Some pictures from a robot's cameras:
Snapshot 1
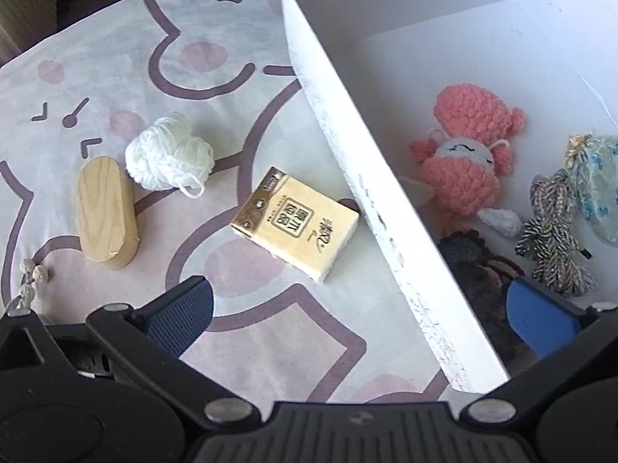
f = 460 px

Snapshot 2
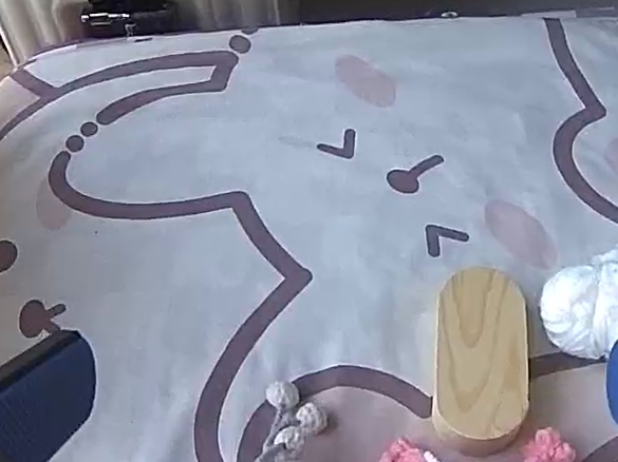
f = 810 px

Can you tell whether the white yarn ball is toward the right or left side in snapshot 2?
right
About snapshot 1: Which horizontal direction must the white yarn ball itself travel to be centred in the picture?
right
